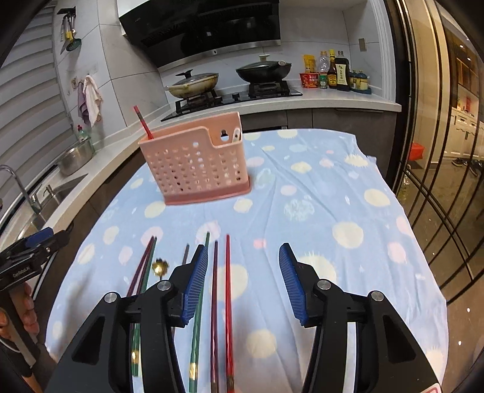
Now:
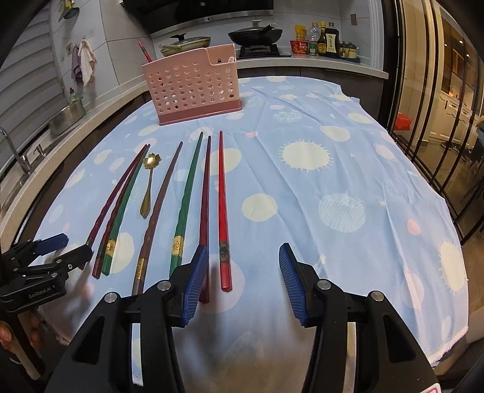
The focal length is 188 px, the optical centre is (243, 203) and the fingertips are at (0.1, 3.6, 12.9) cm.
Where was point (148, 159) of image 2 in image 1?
[156, 266]
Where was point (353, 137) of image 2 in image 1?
[367, 237]
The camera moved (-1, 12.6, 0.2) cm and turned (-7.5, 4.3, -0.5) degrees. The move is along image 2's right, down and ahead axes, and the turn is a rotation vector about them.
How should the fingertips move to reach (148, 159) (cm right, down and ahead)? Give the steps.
Same point in image 1: (156, 266)
Lens distortion: too large to triangulate
Depth by eye ≈ 24.5 cm
Right of the camera ≈ -13.8 cm
Down from the camera ≈ -6.4 cm
From the fingertips = (right, down, depth) − fingertips = (-13.8, -6.4, 24.5) − (0.1, 3.6, 12.9) = (-13.9, -10.0, 11.6) cm
Between the fingers? no
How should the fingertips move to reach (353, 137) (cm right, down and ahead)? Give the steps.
Same point in image 1: (367, 237)
Lens distortion: too large to triangulate
Depth by eye ≈ 24.7 cm
Right of the camera ≈ 17.5 cm
Down from the camera ≈ -10.5 cm
From the fingertips = (right, down, depth) − fingertips = (17.5, -10.5, 24.7) − (0.1, 3.6, 12.9) = (17.4, -14.1, 11.8) cm
Between the fingers? no
